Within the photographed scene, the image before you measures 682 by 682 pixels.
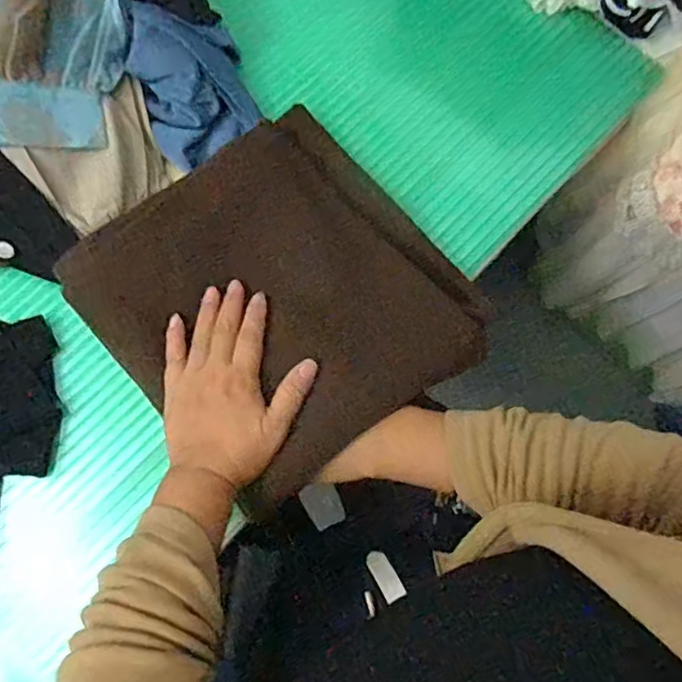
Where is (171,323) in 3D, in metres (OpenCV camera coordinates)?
(-0.137, -0.014, 0.506)

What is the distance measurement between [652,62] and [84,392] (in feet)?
2.023

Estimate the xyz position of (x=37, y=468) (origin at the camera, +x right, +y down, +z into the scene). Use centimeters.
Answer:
(-25.3, 10.6, 51.9)

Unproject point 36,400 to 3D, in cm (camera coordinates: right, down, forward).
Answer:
(-25.9, 5.1, 53.1)

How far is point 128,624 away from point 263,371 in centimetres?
19.8

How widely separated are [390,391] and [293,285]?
0.389 feet

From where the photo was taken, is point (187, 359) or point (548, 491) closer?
point (548, 491)

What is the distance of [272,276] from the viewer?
1.683ft

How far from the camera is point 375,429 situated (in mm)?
468

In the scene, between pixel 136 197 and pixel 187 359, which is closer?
pixel 187 359

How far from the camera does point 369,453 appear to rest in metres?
0.464

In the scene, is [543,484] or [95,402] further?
[95,402]

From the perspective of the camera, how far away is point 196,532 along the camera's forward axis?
399 millimetres

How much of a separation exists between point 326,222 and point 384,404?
0.163m

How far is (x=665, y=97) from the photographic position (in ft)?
2.027

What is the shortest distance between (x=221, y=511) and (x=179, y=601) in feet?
0.228

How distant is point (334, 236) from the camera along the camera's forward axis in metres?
0.523

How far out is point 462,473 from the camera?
43.1 centimetres

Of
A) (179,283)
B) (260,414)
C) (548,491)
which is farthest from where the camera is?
(179,283)

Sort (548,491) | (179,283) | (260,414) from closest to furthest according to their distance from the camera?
(548,491) < (260,414) < (179,283)

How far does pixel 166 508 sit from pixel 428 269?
27.9 cm

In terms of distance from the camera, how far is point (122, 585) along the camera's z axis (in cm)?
37.0

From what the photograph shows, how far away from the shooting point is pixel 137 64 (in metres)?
0.536
